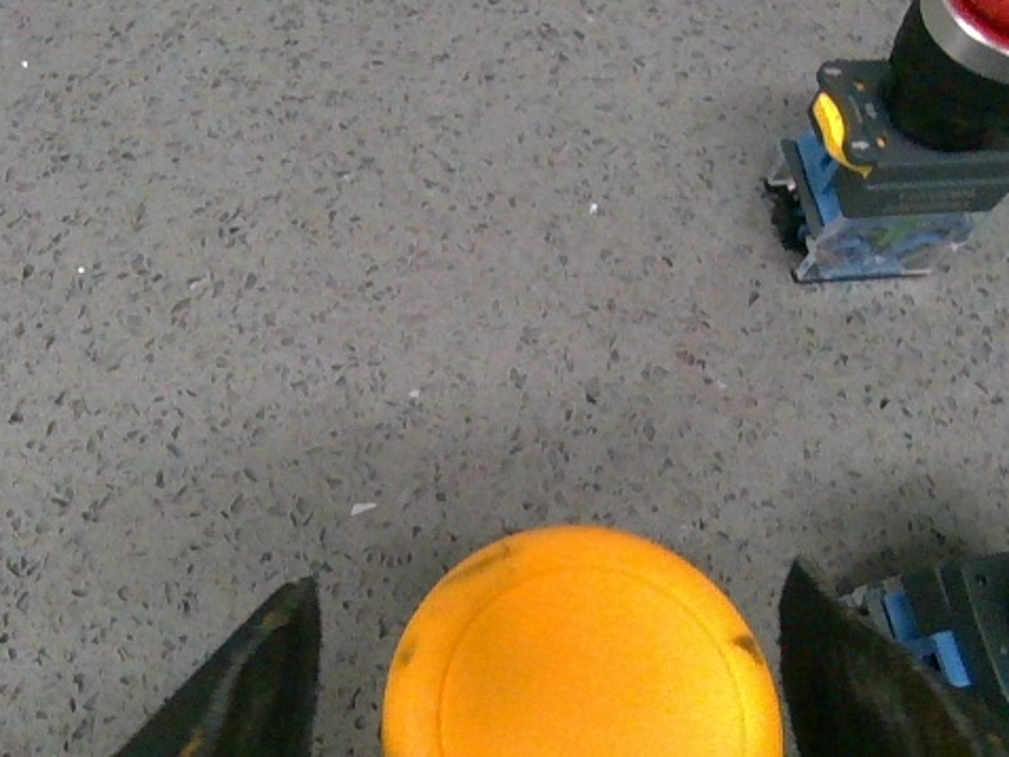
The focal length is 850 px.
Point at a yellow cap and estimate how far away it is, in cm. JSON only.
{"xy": [582, 726], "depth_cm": 7.6}
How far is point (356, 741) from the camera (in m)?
0.144
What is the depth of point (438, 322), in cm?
17.9
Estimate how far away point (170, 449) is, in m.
0.164
